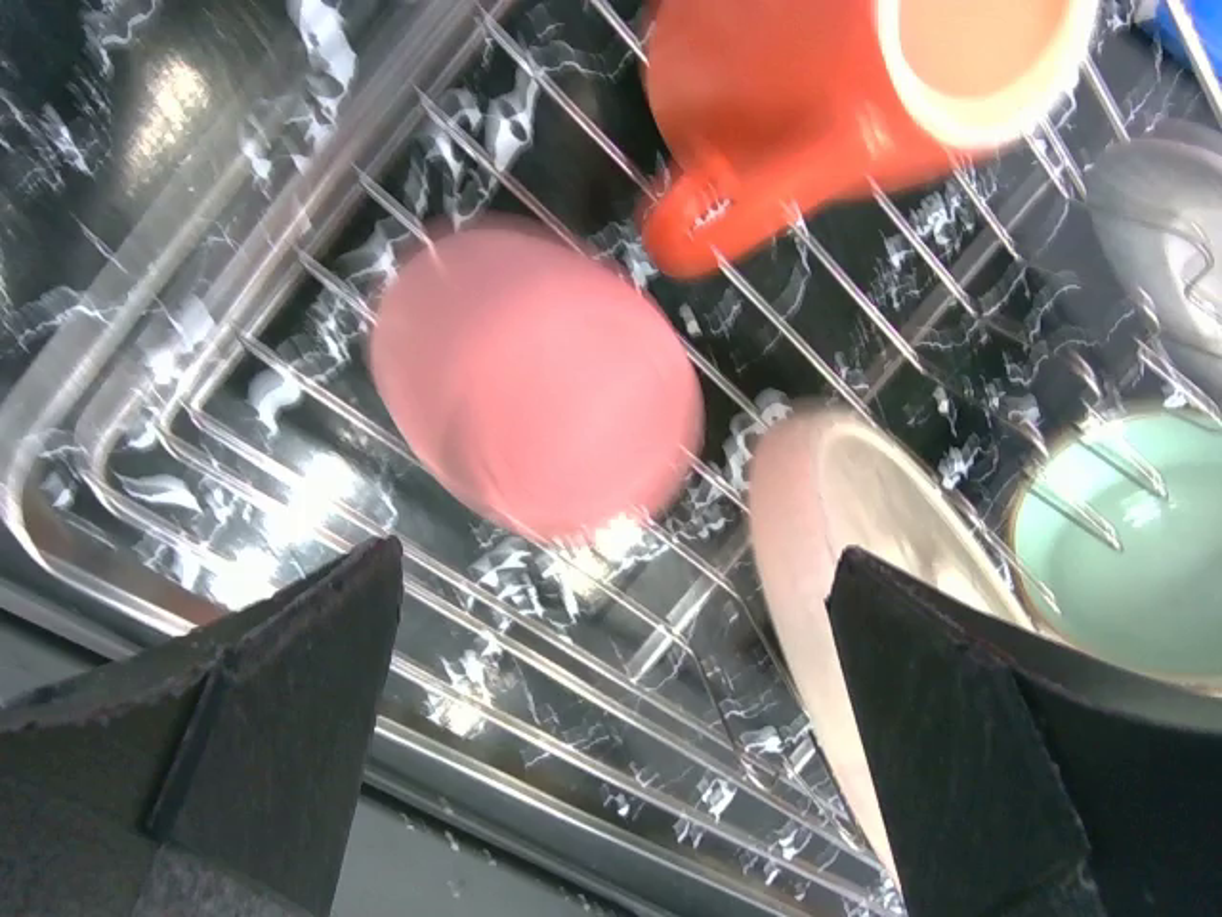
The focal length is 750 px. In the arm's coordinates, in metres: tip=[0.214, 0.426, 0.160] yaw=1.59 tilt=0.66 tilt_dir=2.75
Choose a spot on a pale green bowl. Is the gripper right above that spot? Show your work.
Pale green bowl: at (1129, 556)
Where the gripper would land: (594, 543)
Error right in the image: about 0.273 m
Error up in the image: about -0.071 m
Image right, in the arm's axes = (cos(yaw), sin(yaw)) = (cos(1.59), sin(1.59)) = (-0.019, 1.000)
Image up, in the arm's axes = (-sin(yaw), cos(yaw)) = (-1.000, -0.019)
Move = error right * image right + error up * image up = 0.273 * (-0.019, 1.000) + (-0.071) * (-1.000, -0.019) = (0.066, 0.274) m
Target = tip + move = (0.214, 0.426) + (0.066, 0.274) = (0.280, 0.700) m
Distance to move = sqrt(0.066^2 + 0.274^2) = 0.282 m
Lined up (within 0.02 m)? 0.282 >= 0.02, so no
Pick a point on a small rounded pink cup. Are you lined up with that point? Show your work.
Small rounded pink cup: at (535, 373)
Where the gripper would land: (594, 543)
Error right in the image: about -0.011 m
Error up in the image: about 0.037 m
Image right, in the arm's axes = (cos(yaw), sin(yaw)) = (cos(1.59), sin(1.59)) = (-0.019, 1.000)
Image up, in the arm's axes = (-sin(yaw), cos(yaw)) = (-1.000, -0.019)
Move = error right * image right + error up * image up = -0.011 * (-0.019, 1.000) + 0.037 * (-1.000, -0.019) = (-0.037, -0.012) m
Target = tip + move = (0.214, 0.426) + (-0.037, -0.012) = (0.177, 0.414) m
Distance to move = sqrt((-0.037)^2 + (-0.012)^2) = 0.039 m
Lined up (within 0.02 m)? 0.039 >= 0.02, so no
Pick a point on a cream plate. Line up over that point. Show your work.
Cream plate: at (883, 493)
Where the gripper would land: (594, 543)
Error right in the image: about 0.118 m
Error up in the image: about -0.018 m, ignoring height (the point only appears above the landing spot because of the viewpoint)
Image right, in the arm's axes = (cos(yaw), sin(yaw)) = (cos(1.59), sin(1.59)) = (-0.019, 1.000)
Image up, in the arm's axes = (-sin(yaw), cos(yaw)) = (-1.000, -0.019)
Move = error right * image right + error up * image up = 0.118 * (-0.019, 1.000) + (-0.018) * (-1.000, -0.019) = (0.016, 0.118) m
Target = tip + move = (0.214, 0.426) + (0.016, 0.118) = (0.230, 0.544) m
Distance to move = sqrt(0.016^2 + 0.118^2) = 0.119 m
Lined up to begin with (within 0.02 m)? 0.119 >= 0.02, so no
